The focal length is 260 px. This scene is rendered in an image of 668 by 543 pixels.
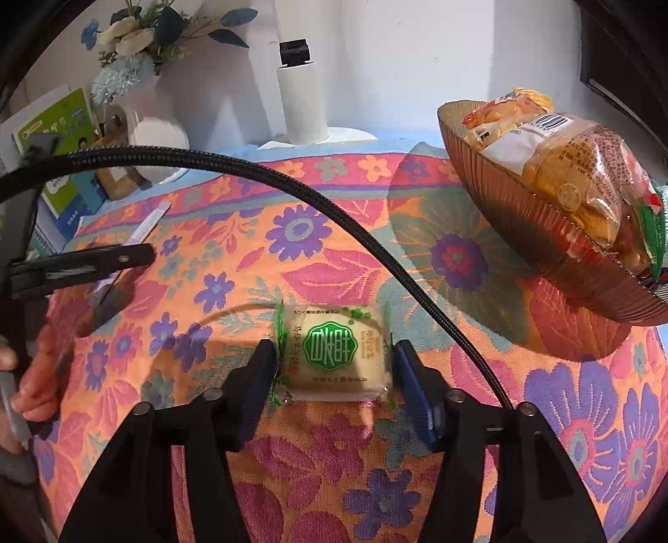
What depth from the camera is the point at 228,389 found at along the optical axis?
0.076 meters

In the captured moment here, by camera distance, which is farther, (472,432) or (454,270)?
(454,270)

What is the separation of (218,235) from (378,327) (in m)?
0.153

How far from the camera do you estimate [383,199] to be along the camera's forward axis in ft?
0.639

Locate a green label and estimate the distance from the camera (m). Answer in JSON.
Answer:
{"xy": [334, 354], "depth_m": 0.104}

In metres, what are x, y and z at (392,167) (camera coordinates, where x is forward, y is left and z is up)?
(0.207, -0.053, 0.099)

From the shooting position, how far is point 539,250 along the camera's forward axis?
0.099 meters

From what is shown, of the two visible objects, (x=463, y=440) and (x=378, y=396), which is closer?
(x=463, y=440)

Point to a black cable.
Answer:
(346, 221)

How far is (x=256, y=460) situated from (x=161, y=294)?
0.138 meters

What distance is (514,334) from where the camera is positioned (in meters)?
0.115

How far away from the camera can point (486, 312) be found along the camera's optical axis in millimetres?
127

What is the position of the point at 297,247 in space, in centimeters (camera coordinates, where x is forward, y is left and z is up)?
(17.6, 2.4, 2.3)

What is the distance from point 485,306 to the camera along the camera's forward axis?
130 mm

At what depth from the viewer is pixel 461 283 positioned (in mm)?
142

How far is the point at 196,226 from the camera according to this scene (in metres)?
0.209

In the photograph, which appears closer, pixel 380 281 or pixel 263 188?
pixel 380 281

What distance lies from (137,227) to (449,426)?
0.324 m

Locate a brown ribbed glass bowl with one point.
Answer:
[521, 234]

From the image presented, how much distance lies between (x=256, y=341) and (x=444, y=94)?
0.374 m
